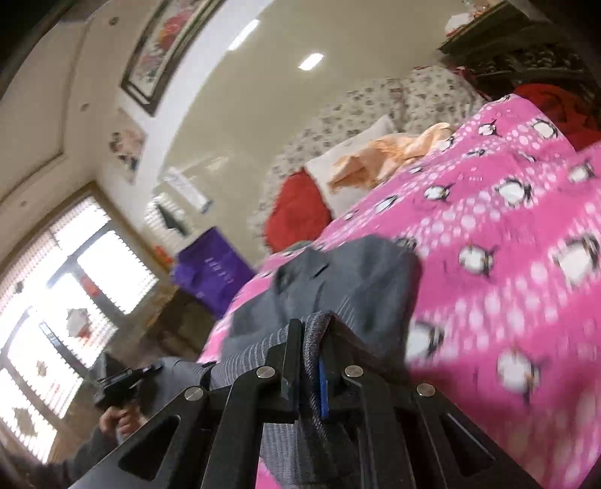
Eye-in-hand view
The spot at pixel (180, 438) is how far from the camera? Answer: ~0.047 metres
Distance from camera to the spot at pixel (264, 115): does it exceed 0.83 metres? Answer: yes
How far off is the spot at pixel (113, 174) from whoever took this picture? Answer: ~1.893 metres
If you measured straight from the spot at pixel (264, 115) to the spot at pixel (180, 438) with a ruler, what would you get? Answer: ~1.394 metres
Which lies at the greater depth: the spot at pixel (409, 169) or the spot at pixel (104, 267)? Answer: the spot at pixel (104, 267)
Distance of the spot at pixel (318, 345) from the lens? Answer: ~0.098 metres
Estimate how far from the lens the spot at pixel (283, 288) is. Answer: ~0.460 metres
